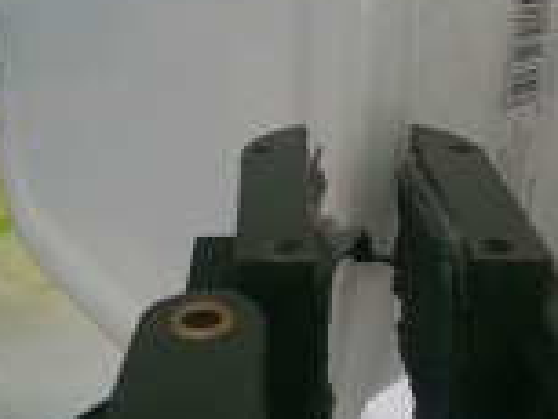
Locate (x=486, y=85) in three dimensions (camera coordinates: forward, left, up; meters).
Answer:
(0.137, -0.036, 0.022)

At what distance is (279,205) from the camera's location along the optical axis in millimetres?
87

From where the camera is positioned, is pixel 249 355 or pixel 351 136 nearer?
pixel 249 355

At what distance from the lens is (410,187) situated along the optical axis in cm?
9.6

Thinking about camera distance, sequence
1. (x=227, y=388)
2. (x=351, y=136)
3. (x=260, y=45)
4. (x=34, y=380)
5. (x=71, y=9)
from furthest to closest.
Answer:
(x=34, y=380), (x=71, y=9), (x=260, y=45), (x=351, y=136), (x=227, y=388)

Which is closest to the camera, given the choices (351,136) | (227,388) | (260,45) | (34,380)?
(227,388)

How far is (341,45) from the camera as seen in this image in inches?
4.07

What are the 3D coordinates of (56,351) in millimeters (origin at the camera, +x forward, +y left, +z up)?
(374, 103, -65)

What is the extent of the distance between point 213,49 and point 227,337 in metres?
0.088

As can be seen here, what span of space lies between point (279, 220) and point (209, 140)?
7.6 centimetres

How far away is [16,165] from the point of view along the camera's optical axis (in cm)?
22.2

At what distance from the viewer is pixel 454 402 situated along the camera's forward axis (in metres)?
0.081

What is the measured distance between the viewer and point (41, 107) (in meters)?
0.203

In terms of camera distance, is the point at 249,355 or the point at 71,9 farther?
the point at 71,9

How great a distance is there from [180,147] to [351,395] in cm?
6.5

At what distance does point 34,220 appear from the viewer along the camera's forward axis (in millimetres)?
223

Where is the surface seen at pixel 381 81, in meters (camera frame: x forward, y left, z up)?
(0.103, -0.013, 0.017)

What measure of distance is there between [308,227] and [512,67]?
7.7cm

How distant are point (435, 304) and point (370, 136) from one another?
0.098ft

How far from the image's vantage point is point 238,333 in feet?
0.224

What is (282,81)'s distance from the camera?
12.5 centimetres

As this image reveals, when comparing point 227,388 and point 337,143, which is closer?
point 227,388
